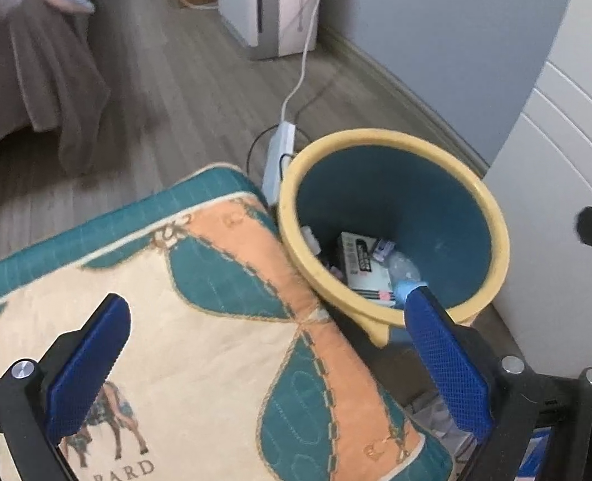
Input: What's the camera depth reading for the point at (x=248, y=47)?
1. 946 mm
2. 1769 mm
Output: 1
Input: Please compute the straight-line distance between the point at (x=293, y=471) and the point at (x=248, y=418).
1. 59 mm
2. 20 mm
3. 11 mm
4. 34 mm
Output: 1
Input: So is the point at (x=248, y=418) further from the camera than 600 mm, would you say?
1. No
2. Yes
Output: 1
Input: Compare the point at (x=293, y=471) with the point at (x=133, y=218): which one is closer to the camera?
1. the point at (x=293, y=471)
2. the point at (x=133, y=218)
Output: 1
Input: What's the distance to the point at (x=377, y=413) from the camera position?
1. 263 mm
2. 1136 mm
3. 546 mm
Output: 1
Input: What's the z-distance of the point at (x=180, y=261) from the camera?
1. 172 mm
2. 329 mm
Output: 2
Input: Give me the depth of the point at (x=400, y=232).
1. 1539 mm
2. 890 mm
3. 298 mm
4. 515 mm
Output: 4
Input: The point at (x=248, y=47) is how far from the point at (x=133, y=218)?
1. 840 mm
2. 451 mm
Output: 1
